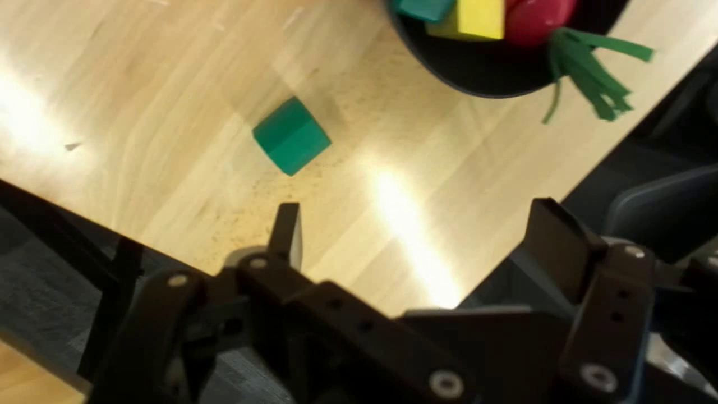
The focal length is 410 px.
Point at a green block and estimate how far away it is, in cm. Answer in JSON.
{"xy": [290, 136], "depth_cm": 27.5}
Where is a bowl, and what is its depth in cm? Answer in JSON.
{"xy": [495, 69], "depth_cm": 27.1}
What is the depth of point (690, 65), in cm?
37.5
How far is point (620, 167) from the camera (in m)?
1.07
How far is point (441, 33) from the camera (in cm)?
26.0
